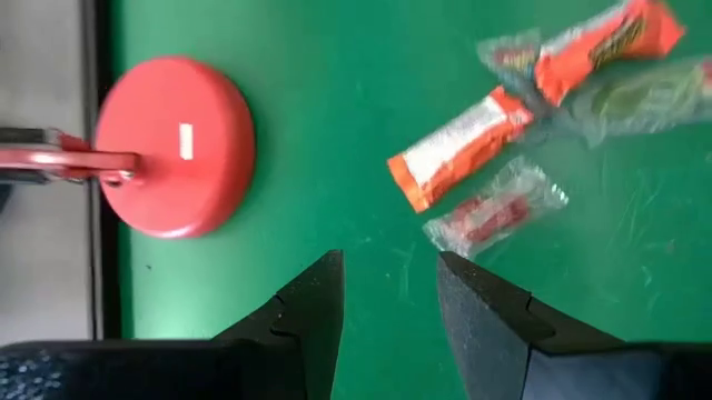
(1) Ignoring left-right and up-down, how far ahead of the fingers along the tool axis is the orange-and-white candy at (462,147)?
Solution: 116 millimetres
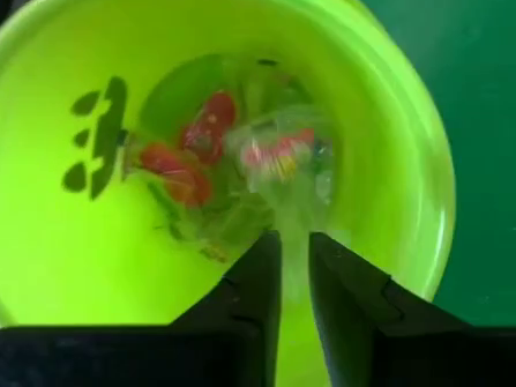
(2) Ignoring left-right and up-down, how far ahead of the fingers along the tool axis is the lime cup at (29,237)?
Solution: 22 millimetres
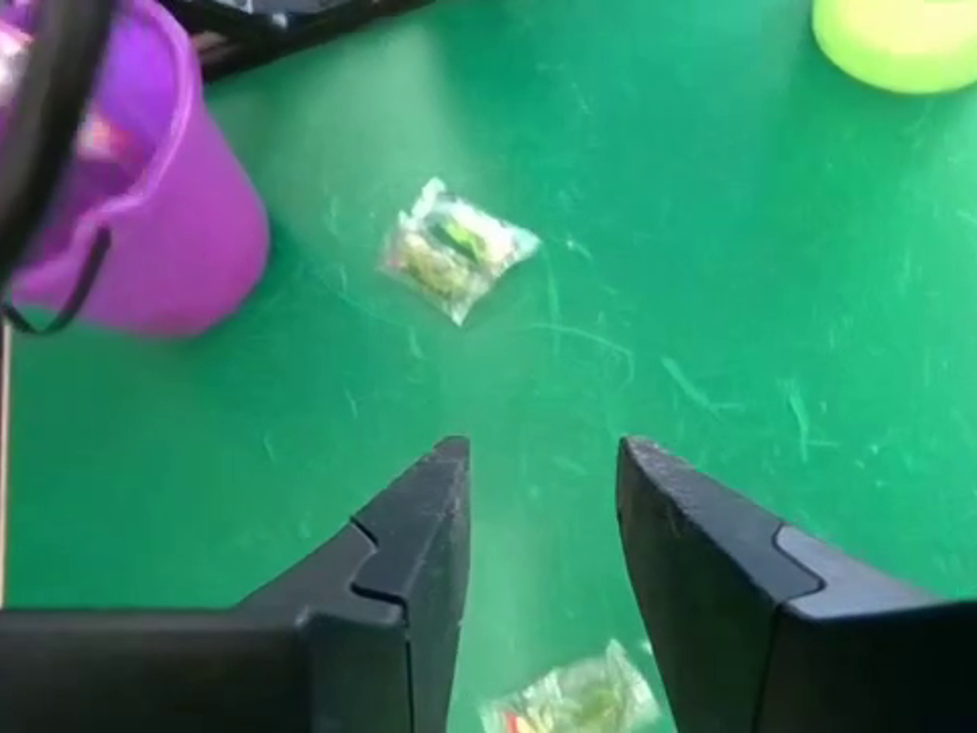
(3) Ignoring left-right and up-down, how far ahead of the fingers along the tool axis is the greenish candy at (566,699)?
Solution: 130 millimetres
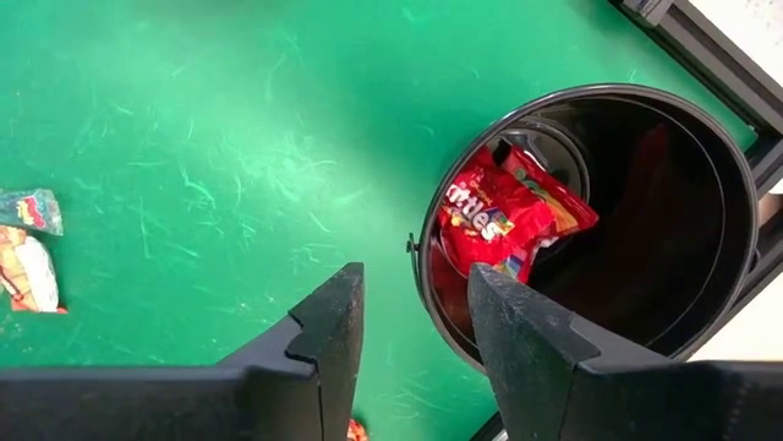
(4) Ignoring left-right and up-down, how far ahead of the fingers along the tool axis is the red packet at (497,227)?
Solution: 128 millimetres
